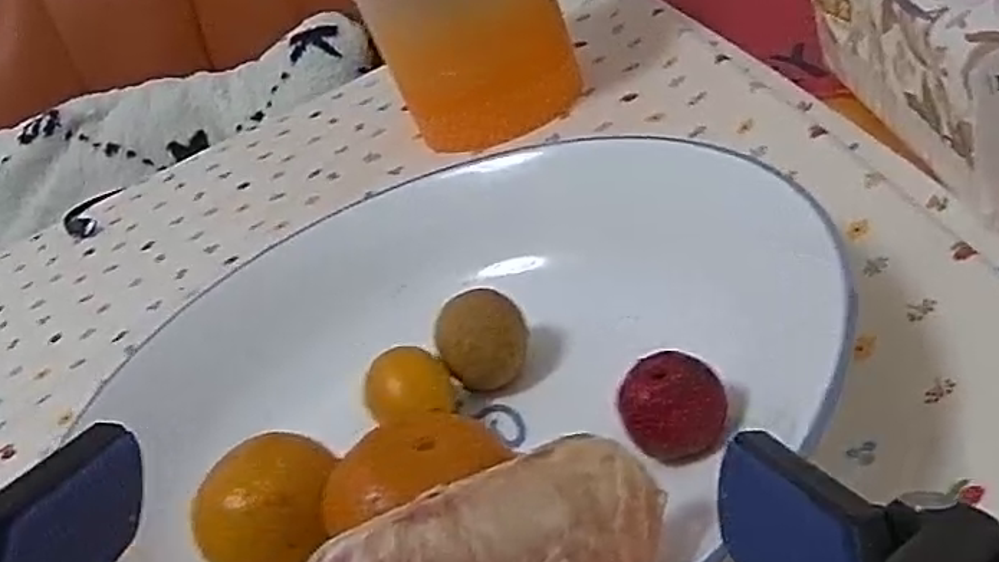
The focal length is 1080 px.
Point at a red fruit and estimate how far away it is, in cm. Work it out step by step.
Location: (669, 400)
Edge pixels: (652, 354), (697, 458)
Apparent span = √((697 - 652)² + (458 - 354)²) = 113 px
True span ≈ 2.5 cm
Depth = focal length · true span / apparent span = 1080 · 2.5 / 113 = 23.9 cm
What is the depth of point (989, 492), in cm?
18.5
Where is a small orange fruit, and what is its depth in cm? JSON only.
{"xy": [253, 509], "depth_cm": 22.2}
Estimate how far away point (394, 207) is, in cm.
32.9
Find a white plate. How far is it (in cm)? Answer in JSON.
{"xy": [628, 250], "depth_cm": 28.6}
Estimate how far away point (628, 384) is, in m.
0.226
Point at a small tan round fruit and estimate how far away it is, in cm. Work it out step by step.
Location: (477, 335)
Edge pixels: (460, 293), (507, 387)
Apparent span = √((507 - 460)² + (387 - 293)²) = 105 px
True span ≈ 2.7 cm
Depth = focal length · true span / apparent span = 1080 · 2.7 / 105 = 27.8 cm
